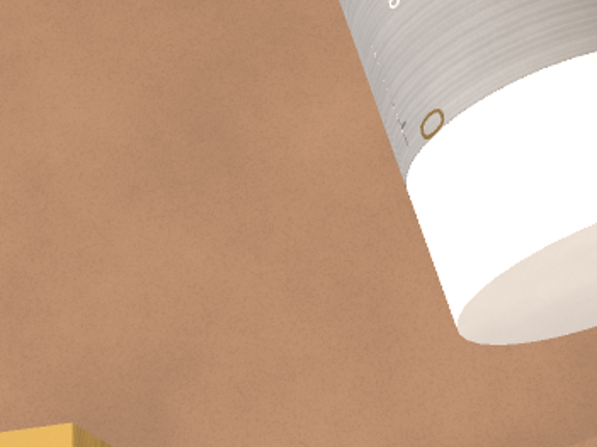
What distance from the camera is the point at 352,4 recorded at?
38.9 centimetres

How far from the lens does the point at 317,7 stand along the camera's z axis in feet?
1.632

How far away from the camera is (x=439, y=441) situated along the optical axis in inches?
17.47

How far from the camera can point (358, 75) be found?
1.597 ft

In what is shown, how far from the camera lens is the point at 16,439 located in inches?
16.55

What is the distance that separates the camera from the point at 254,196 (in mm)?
480

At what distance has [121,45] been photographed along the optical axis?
50.6 centimetres
